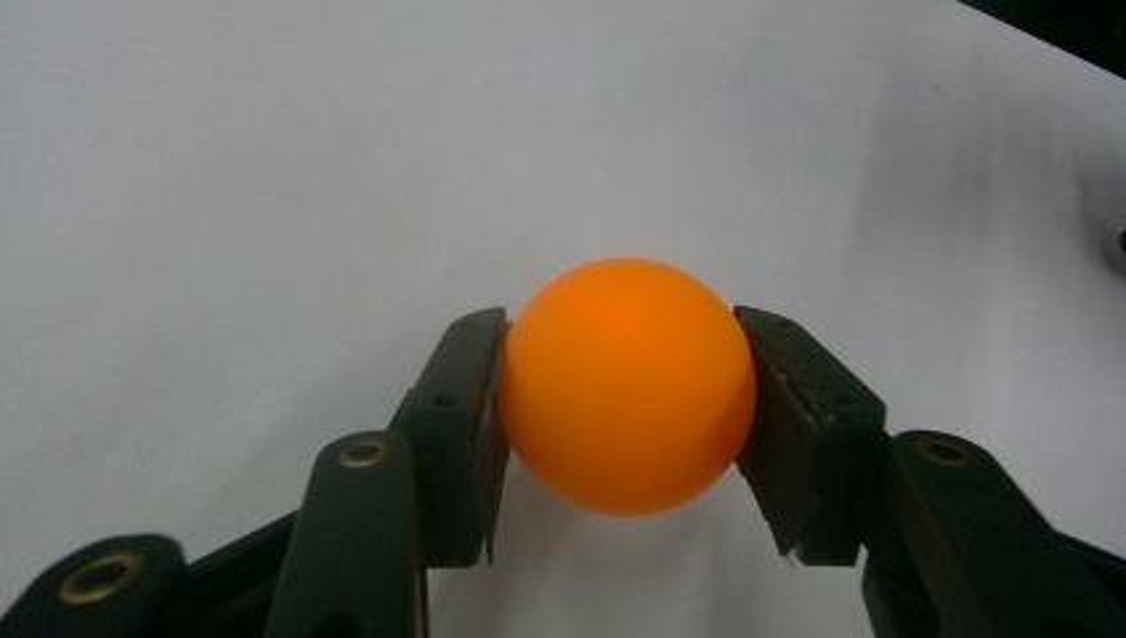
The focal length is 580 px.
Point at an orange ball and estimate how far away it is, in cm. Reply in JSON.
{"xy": [628, 384], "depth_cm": 6.9}
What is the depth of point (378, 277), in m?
0.14
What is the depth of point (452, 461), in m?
0.07
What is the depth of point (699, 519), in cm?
12.7
